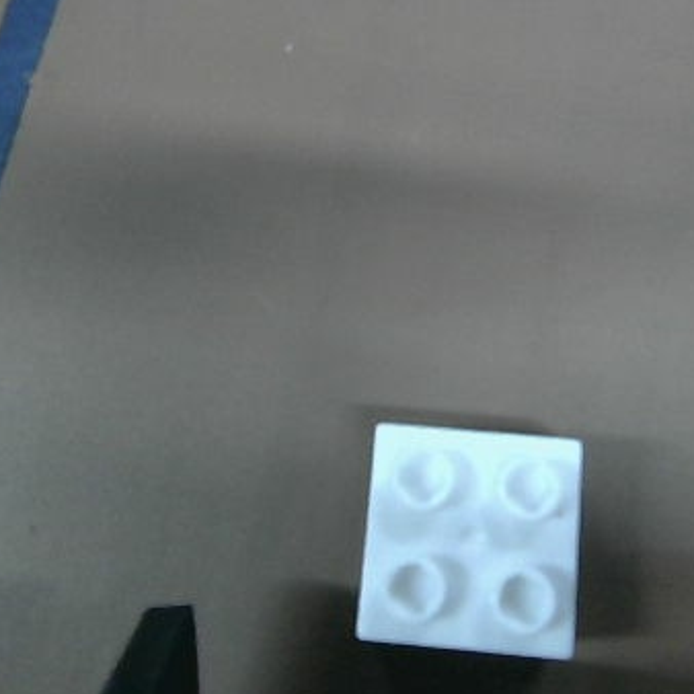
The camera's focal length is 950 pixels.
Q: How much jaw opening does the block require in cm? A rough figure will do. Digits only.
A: 3
